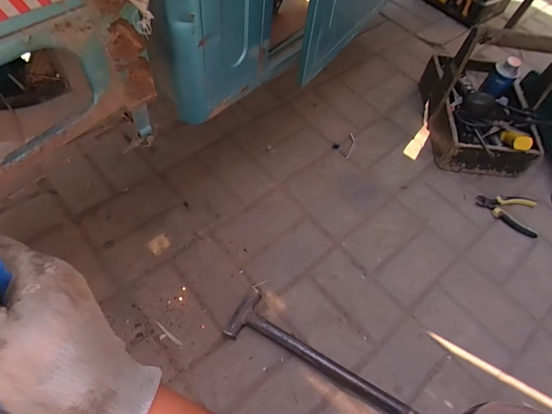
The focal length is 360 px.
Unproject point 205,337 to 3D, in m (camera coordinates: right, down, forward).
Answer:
(-0.129, 0.239, 0.671)

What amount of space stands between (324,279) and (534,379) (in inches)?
16.84

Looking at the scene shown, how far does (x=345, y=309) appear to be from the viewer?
0.716 meters

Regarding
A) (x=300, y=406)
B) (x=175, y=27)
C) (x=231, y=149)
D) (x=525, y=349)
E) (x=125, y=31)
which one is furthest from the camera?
(x=231, y=149)

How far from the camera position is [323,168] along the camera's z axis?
88.3 cm

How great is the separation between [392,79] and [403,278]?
0.608 metres

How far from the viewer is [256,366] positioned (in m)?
0.651

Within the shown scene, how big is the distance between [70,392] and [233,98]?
536mm

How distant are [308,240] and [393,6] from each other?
3.179 ft

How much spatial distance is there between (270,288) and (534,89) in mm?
778

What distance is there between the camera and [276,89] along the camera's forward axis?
39.56 inches

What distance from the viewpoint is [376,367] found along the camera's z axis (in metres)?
0.660

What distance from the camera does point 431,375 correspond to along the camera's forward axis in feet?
2.165

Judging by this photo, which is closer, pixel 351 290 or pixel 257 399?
pixel 257 399

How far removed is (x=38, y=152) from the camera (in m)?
0.400

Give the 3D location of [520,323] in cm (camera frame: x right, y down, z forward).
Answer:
(49.8, 23.7, 72.6)

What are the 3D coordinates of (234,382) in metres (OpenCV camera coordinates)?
(-0.071, 0.306, 0.638)

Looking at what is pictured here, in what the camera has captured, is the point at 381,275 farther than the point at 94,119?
Yes

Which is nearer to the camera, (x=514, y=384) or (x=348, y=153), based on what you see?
(x=514, y=384)

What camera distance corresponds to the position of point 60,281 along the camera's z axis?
0.213 m

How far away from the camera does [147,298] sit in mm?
702

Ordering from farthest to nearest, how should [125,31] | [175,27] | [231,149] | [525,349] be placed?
1. [231,149]
2. [525,349]
3. [175,27]
4. [125,31]

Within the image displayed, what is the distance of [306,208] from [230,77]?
0.344 m
